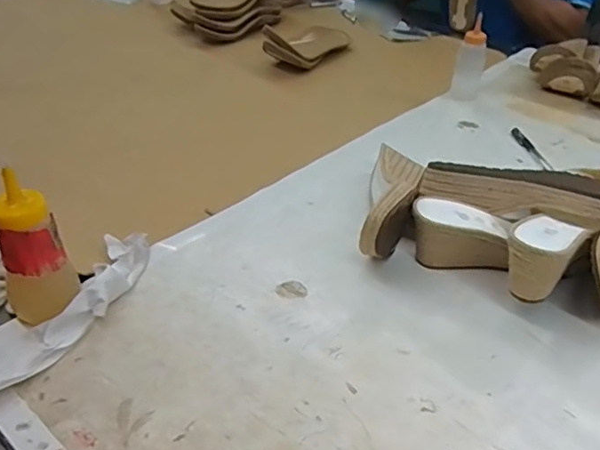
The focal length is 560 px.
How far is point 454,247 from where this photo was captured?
0.591 meters

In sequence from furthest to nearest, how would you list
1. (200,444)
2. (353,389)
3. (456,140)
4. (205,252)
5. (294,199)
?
(456,140), (294,199), (205,252), (353,389), (200,444)

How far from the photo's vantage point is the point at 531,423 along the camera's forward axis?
472mm

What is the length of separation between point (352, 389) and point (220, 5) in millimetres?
1091

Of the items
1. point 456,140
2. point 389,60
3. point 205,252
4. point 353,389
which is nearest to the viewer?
point 353,389

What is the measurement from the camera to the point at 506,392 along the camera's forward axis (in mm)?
497

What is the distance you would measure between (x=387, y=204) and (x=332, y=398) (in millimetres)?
196

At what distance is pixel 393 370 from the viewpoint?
0.511 m

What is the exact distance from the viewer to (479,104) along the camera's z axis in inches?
39.34

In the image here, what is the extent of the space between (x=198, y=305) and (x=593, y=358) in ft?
1.252

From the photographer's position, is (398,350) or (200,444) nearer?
(200,444)

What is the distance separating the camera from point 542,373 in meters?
0.515

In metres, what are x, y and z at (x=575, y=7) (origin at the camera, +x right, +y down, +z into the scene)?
(0.620, -0.488, 1.286)

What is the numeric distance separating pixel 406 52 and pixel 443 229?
76.2 cm

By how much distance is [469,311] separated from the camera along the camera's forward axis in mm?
577

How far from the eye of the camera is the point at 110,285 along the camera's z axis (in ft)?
1.779

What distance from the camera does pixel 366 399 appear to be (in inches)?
19.03

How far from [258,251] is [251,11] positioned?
2.815 ft

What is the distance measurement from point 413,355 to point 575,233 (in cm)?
19.5

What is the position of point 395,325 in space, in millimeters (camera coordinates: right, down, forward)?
(94, 99, 557)

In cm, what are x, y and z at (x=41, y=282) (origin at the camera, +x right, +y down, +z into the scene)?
(-25.8, 5.7, 56.0)

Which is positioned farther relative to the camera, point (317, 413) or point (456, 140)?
point (456, 140)

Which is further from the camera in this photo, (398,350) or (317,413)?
(398,350)
